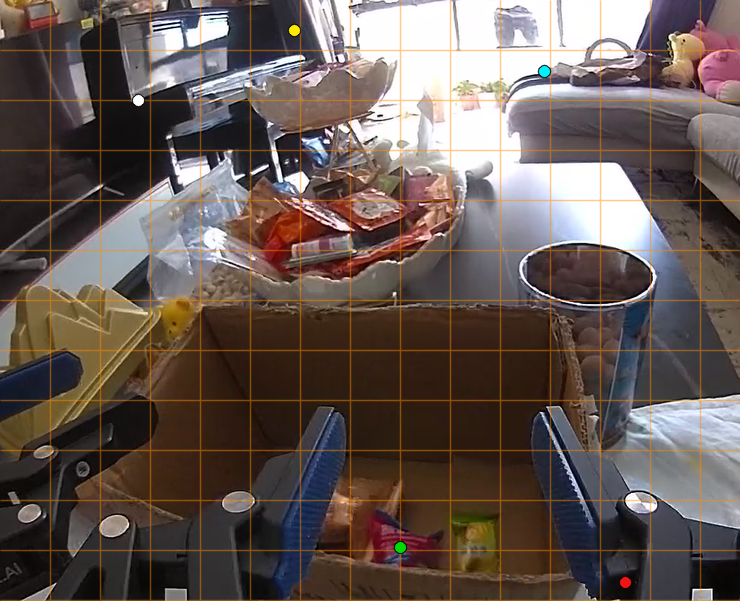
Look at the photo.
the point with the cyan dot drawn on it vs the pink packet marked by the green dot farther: The point with the cyan dot drawn on it.
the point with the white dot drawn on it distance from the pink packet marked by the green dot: 6 ft.
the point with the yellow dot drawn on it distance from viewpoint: 7 ft.
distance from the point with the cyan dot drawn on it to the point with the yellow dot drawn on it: 5 ft.
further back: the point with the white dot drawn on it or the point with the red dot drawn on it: The point with the white dot drawn on it.
